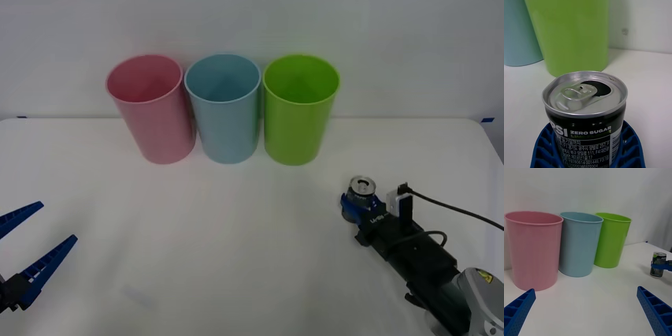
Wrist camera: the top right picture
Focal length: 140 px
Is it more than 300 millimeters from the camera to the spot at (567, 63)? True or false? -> false
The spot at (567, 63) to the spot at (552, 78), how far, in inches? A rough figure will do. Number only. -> 2
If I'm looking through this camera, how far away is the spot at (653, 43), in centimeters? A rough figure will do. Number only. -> 33
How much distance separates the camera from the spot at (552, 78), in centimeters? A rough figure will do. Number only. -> 29
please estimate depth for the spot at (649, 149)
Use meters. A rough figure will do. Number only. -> 0.16
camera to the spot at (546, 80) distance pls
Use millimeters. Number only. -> 283
